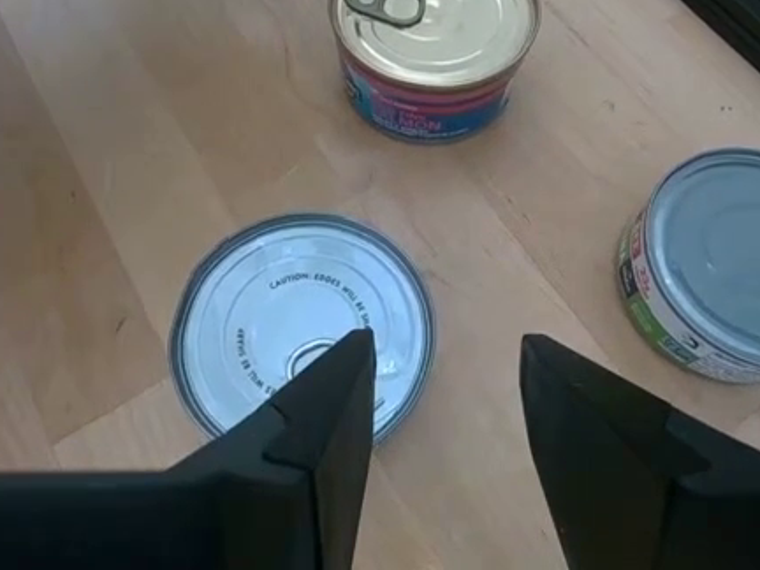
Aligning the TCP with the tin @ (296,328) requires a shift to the left.
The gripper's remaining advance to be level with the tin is 0.069m.
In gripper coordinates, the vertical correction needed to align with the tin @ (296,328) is 0.031m down.
